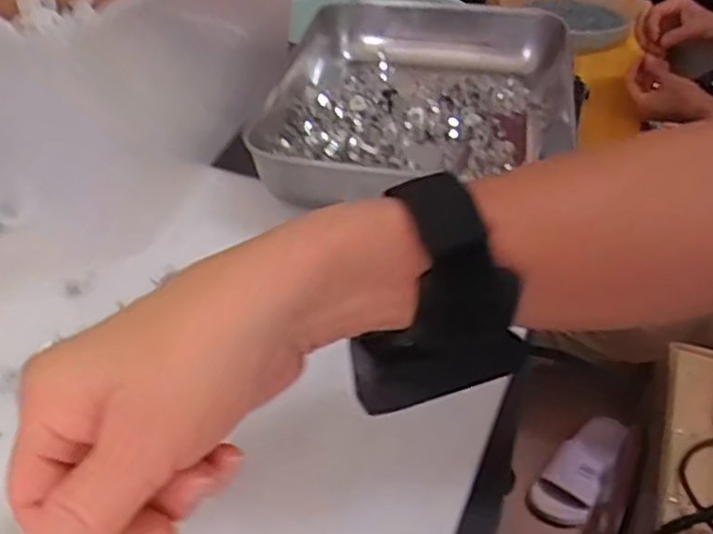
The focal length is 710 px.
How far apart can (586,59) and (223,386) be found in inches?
43.75

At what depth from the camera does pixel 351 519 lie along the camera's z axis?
306mm

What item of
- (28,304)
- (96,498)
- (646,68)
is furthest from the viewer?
(646,68)

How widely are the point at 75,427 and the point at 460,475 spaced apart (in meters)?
0.17

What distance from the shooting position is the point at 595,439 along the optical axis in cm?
111.3

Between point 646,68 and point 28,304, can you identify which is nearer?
point 28,304

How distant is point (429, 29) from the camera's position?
0.59 metres

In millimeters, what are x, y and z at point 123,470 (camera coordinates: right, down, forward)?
(-68, 60, 207)

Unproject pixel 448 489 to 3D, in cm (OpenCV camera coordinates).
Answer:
(4.0, 9.7, 30.9)

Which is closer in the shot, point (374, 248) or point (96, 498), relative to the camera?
point (96, 498)

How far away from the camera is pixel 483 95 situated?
22.45 inches

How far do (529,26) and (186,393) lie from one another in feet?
1.52

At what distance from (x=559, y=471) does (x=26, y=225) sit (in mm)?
931

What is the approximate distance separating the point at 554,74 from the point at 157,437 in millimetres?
468

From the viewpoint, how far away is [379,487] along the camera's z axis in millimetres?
311

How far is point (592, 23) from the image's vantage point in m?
1.20

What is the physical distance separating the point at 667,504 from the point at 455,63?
411 mm

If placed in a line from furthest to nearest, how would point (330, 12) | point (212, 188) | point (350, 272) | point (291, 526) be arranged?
1. point (330, 12)
2. point (212, 188)
3. point (291, 526)
4. point (350, 272)

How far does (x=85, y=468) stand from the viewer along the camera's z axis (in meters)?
0.21

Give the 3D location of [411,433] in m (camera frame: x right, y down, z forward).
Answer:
(0.025, 0.075, 0.319)

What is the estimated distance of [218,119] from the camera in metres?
0.51

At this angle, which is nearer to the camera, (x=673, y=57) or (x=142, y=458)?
(x=142, y=458)

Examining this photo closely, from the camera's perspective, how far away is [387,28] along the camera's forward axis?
0.60 metres
